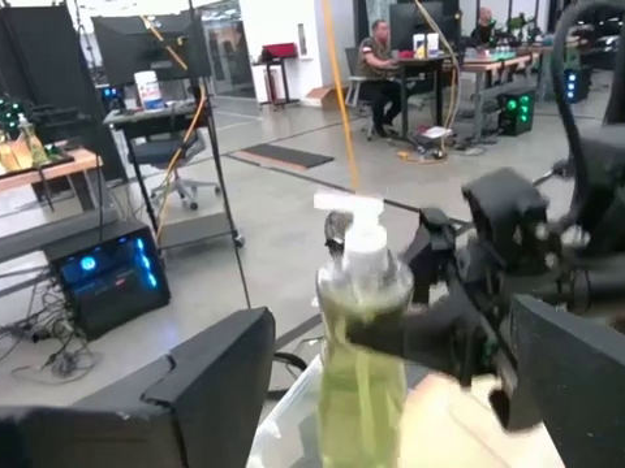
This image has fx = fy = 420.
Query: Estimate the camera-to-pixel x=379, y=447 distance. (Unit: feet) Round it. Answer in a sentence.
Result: Pixel x=379, y=447 sits 1 foot from the camera.
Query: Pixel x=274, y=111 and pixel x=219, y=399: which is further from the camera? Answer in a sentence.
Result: As for pixel x=274, y=111 and pixel x=219, y=399, the farther away is pixel x=274, y=111.
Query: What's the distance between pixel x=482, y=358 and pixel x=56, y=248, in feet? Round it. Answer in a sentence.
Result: In the real scene, pixel x=482, y=358 and pixel x=56, y=248 are separated by 8 feet, point to point.
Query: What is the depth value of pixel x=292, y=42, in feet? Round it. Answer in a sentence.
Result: Pixel x=292, y=42 is at a depth of 21 feet.
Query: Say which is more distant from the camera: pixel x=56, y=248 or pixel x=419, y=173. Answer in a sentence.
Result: Between pixel x=419, y=173 and pixel x=56, y=248, the one that lies farther from the camera is pixel x=419, y=173.
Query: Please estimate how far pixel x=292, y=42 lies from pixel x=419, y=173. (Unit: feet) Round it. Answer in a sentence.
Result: As the crow flies, pixel x=292, y=42 to pixel x=419, y=173 is 12 feet.
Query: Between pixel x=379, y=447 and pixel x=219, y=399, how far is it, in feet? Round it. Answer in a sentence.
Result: The distance separating pixel x=219, y=399 and pixel x=379, y=447 is roughly 1 foot.
